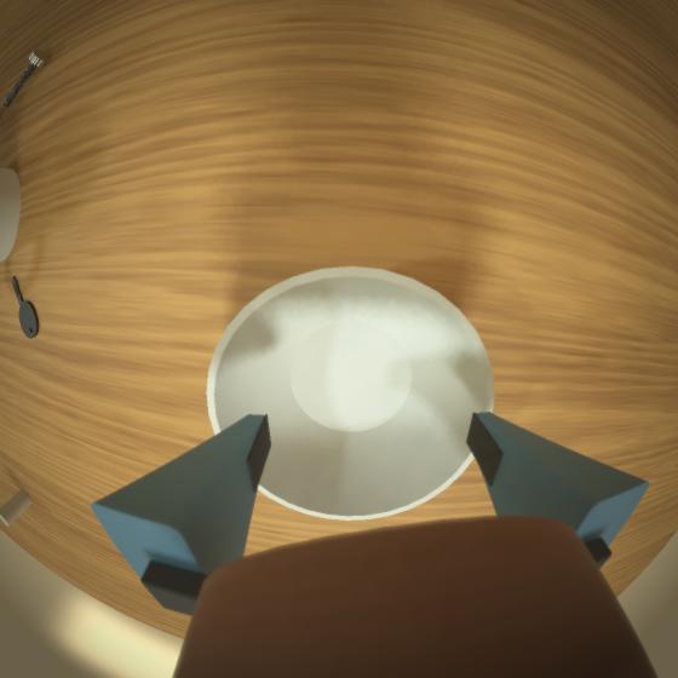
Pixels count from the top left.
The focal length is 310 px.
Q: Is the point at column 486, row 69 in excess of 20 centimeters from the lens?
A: No.
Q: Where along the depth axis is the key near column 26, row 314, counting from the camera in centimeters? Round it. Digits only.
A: 14
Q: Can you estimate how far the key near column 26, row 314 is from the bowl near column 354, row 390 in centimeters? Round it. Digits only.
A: 24
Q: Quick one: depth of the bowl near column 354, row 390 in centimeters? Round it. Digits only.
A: 14
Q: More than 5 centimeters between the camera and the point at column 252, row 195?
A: Yes.
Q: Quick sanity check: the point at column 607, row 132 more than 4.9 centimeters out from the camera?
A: Yes.
